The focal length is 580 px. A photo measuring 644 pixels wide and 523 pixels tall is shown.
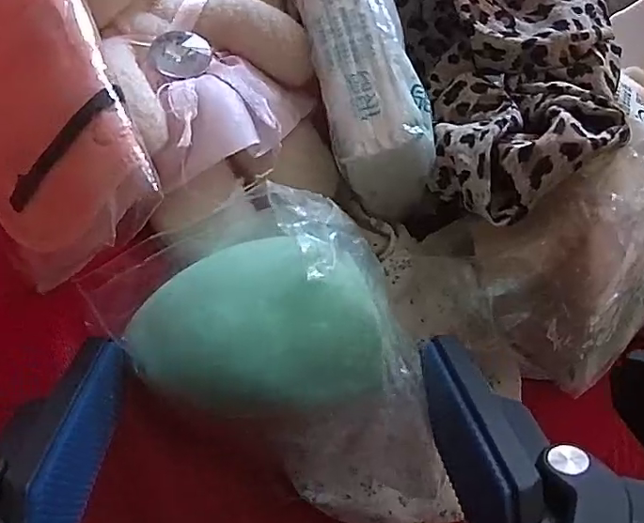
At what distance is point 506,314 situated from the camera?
0.139 meters

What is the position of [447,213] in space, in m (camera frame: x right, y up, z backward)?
(0.035, 0.013, -0.156)

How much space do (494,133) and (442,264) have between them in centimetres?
3.7

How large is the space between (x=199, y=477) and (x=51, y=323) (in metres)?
0.051

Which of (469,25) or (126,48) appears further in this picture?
(469,25)

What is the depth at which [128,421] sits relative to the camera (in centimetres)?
12.5

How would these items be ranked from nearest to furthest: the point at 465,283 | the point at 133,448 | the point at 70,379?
the point at 70,379 < the point at 133,448 < the point at 465,283

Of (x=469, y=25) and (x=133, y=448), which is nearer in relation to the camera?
(x=133, y=448)

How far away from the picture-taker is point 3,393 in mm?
112

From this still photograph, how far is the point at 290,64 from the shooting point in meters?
0.141

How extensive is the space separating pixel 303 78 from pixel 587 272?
0.087 m

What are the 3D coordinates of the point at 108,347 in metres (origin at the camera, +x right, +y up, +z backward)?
(-0.042, -0.018, -0.110)

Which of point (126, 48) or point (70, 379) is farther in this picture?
point (126, 48)

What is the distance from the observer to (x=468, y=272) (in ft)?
0.473

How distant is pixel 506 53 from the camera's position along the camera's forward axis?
0.157m

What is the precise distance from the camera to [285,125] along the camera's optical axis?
138 millimetres

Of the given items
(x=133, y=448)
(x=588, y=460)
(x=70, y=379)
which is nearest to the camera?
(x=588, y=460)

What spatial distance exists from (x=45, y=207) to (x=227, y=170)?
0.139ft

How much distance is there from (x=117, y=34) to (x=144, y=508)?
0.116 meters

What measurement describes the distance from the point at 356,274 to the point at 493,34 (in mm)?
93

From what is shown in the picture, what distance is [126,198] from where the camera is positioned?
0.099m

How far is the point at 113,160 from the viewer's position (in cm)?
9.7

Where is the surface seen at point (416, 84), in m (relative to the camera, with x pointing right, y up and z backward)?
(0.024, 0.042, -0.134)
